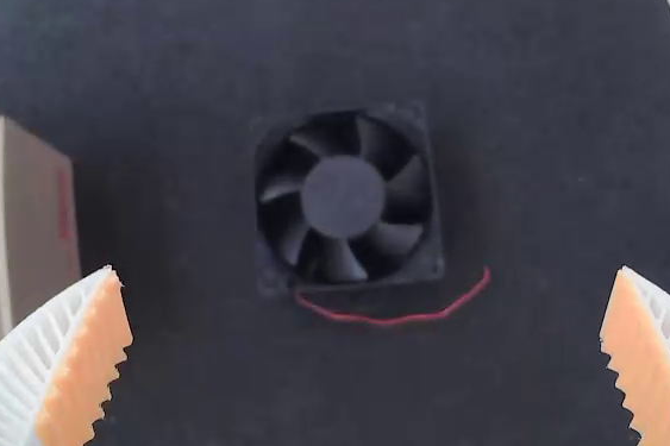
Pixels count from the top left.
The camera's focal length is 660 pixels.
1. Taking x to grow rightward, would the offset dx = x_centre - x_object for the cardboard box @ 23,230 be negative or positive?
Positive
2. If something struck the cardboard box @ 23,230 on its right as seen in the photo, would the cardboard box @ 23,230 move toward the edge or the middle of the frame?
The edge
